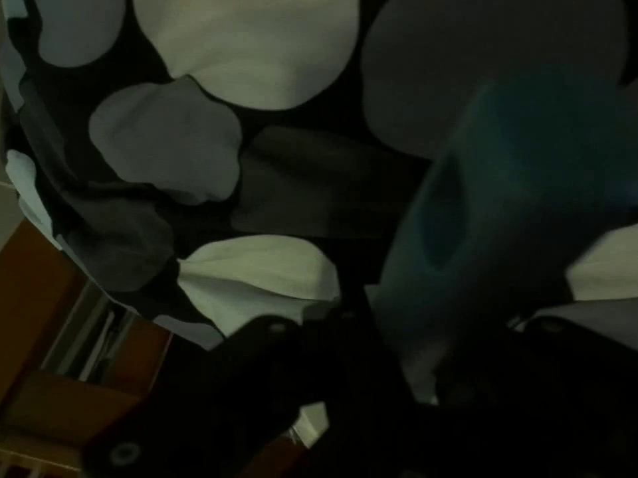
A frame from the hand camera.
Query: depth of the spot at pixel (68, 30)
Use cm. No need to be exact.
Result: 22cm from the camera.
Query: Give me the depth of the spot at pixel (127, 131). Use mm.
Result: That's 257mm.
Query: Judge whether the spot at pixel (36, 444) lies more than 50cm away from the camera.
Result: No.
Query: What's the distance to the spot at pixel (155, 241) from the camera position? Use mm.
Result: Around 305mm.
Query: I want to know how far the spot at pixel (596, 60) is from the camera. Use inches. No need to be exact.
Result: The depth is 7in.
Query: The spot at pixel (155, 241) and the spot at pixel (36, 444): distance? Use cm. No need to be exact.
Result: About 20cm apart.
